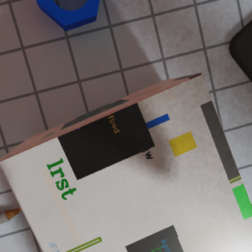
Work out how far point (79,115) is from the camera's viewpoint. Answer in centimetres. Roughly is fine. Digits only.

27

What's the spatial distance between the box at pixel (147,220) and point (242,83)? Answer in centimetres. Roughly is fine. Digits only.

15

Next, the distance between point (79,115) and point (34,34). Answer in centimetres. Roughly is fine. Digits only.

6

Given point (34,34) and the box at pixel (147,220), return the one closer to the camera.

box at pixel (147,220)

